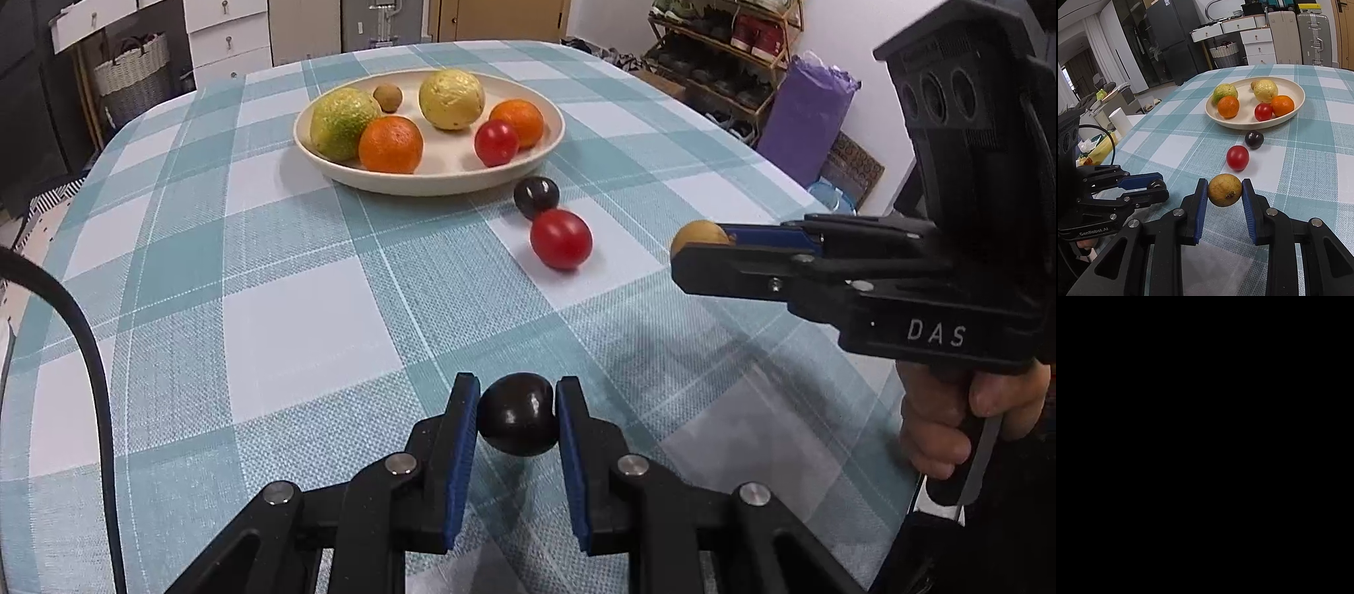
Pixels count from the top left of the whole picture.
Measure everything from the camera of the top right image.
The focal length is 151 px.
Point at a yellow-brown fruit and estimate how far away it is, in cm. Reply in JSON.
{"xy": [1224, 190], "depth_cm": 10.6}
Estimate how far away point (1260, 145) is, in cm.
20.1
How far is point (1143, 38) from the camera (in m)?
1.706
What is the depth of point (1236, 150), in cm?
18.1
